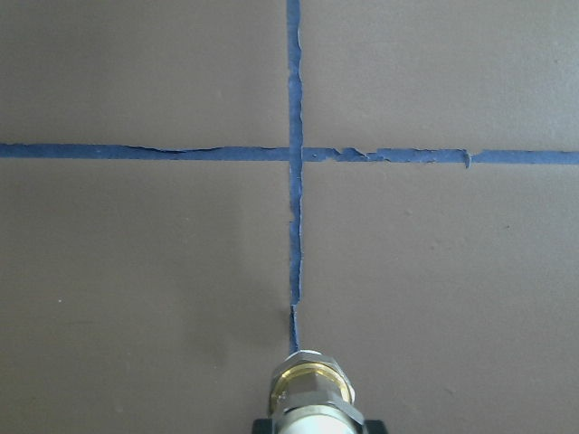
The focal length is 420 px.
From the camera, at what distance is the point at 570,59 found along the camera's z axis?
1.060ft

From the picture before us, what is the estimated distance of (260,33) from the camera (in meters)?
0.304

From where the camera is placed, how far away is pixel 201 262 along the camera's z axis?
28.5 cm

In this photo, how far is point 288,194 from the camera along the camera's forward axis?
0.295 meters

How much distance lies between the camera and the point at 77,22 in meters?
0.294

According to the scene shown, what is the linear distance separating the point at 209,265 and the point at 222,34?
165 millimetres

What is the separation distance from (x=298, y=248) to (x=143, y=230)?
106 mm

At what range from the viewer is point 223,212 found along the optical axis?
0.290m

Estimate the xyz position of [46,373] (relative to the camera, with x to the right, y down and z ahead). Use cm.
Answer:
(-15.7, 10.0, 27.0)

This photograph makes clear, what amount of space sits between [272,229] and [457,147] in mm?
148

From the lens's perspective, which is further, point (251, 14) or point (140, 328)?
point (251, 14)

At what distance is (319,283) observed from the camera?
291mm

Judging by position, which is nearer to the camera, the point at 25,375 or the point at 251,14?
the point at 25,375

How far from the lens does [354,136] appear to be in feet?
0.993

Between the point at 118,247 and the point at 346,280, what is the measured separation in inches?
6.17

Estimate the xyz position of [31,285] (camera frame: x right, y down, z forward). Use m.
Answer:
(-0.169, 0.043, 0.275)

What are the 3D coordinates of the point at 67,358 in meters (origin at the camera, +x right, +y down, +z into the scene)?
(-0.144, 0.090, 0.272)

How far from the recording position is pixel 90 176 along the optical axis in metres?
0.285

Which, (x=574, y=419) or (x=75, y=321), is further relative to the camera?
(x=574, y=419)

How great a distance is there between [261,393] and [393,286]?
11.6cm

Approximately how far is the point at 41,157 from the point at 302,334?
8.40 inches
